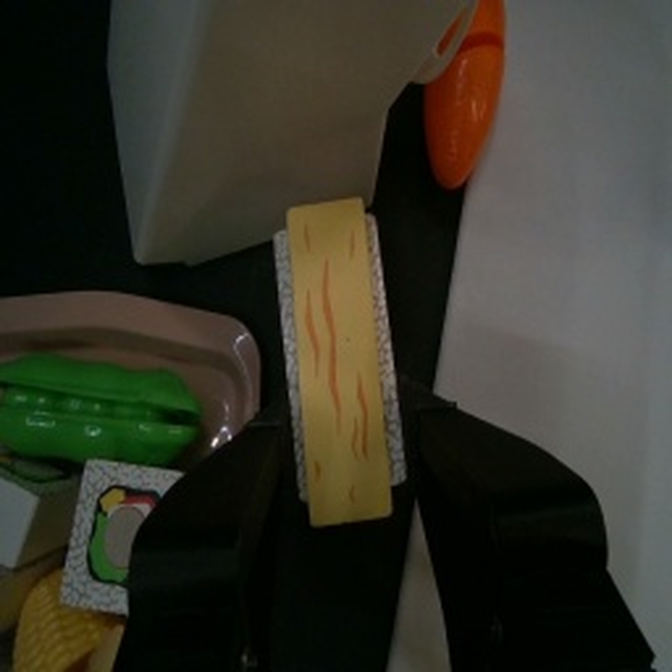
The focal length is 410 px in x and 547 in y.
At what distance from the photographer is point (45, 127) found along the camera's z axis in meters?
0.195

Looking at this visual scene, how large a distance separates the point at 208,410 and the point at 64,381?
0.184 ft

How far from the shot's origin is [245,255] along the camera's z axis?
19.0 cm

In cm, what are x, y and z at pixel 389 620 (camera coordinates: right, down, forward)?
(2.3, 9.3, 17.9)

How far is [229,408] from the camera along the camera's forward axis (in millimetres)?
181

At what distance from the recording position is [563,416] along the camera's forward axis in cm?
18.4

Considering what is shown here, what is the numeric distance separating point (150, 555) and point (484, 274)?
16.3 cm

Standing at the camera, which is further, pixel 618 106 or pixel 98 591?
pixel 618 106

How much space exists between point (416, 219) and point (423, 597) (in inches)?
4.99

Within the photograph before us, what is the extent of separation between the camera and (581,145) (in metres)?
0.192

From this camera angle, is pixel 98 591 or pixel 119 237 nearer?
pixel 98 591

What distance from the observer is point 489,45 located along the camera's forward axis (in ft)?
0.560

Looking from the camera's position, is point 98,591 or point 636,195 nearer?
point 98,591

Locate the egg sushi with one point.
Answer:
[339,355]

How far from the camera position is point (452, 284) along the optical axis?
7.42 inches

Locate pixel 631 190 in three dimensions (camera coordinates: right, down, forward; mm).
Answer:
(138, -53, 191)

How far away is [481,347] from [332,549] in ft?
0.313

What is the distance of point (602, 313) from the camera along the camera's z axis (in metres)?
0.187
